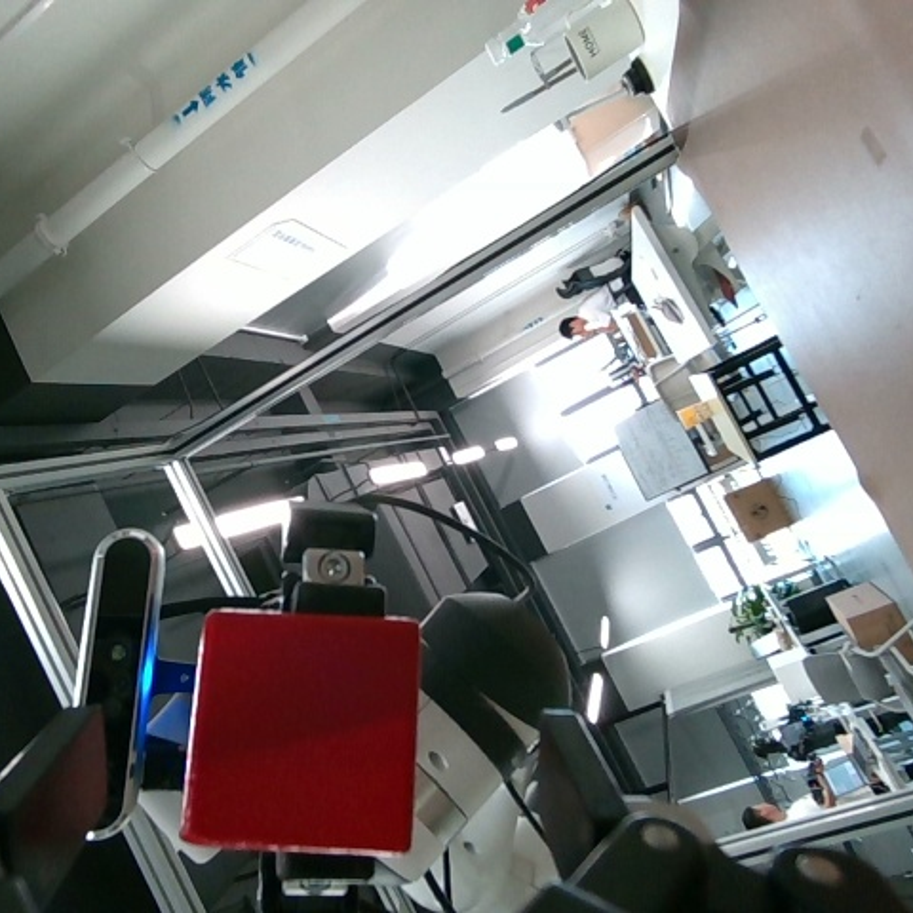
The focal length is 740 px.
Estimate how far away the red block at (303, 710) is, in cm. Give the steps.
True span ≈ 5.3 cm
Opposite edges: (296, 851), (308, 616)
Span in the image = sqrt((308 - 296)^2 + (851 - 616)^2) = 235 px
Depth = focal length * true span / span in the image = 740 * 5.3 / 235 = 16.7 cm
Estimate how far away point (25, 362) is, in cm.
352.3
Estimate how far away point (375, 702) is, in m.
0.175
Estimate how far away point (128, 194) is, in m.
3.174
